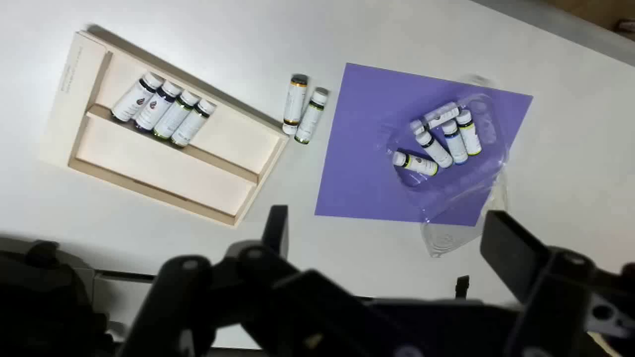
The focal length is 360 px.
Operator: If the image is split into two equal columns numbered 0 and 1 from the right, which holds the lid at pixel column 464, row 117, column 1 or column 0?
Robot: column 0
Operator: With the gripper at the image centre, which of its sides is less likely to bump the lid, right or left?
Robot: left
